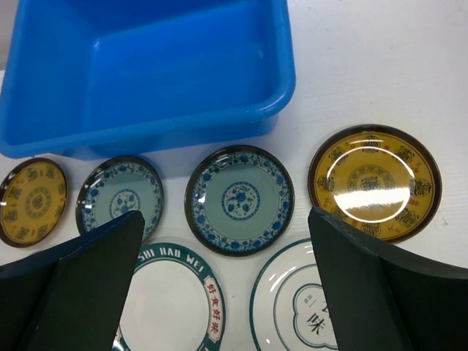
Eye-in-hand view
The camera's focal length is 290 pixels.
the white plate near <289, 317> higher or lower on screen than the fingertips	lower
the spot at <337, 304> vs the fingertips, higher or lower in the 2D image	lower
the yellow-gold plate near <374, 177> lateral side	right
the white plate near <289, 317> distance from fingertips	26 cm
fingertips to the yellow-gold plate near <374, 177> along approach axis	15 cm
